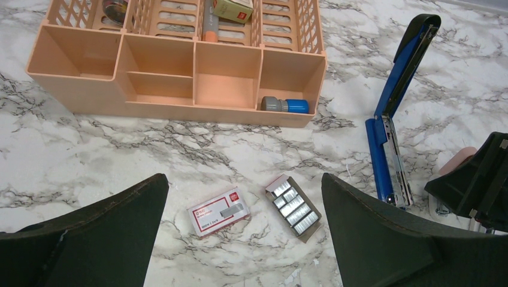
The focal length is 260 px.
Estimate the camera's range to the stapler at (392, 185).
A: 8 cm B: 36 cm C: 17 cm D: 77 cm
B: 36 cm

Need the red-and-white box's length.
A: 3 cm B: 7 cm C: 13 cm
B: 7 cm

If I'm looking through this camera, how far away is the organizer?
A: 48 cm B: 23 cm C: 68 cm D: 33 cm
D: 33 cm

